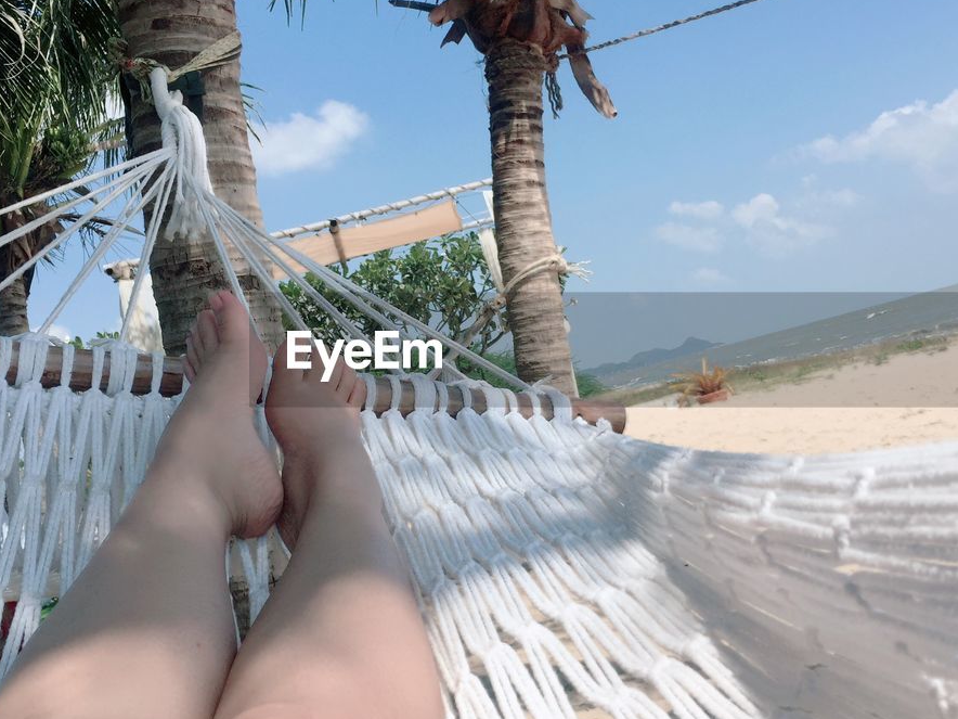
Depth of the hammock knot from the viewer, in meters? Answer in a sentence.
The hammock knot sits 1.57 m from the camera.
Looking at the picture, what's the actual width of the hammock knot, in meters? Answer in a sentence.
Edge to edge, the hammock knot spans 0.06 m.
